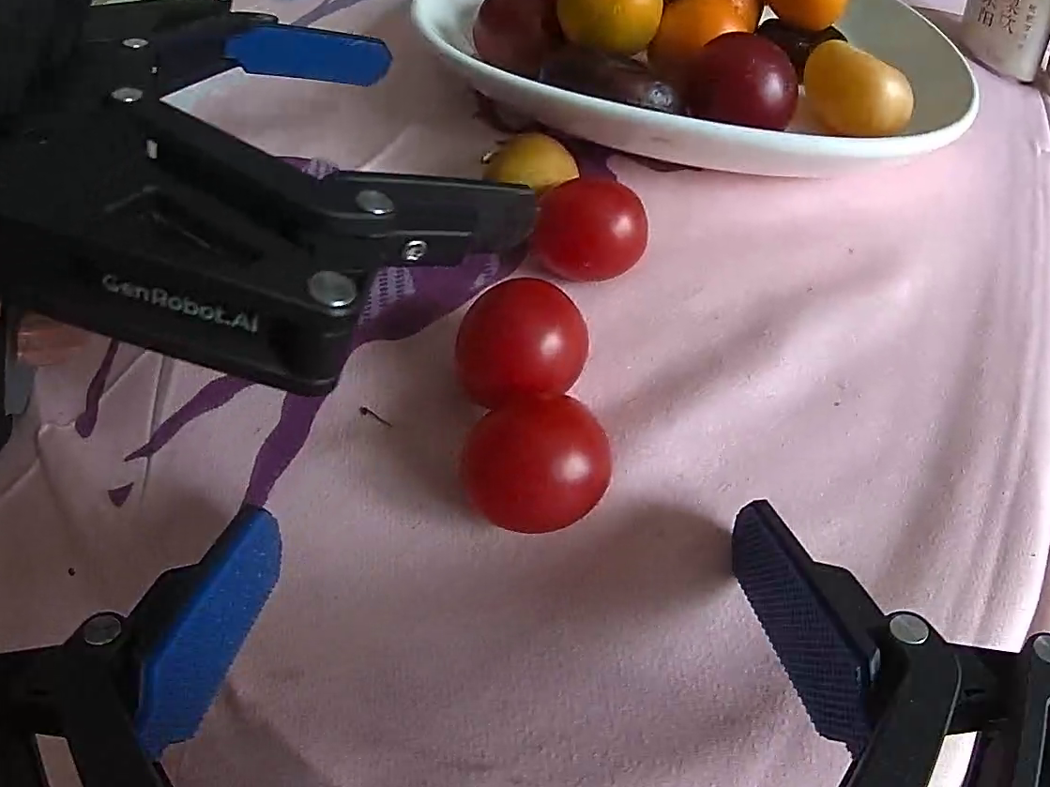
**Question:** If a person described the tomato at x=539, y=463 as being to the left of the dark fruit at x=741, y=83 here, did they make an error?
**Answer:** no

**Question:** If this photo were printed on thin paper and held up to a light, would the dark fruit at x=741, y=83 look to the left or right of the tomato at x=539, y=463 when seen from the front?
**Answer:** right

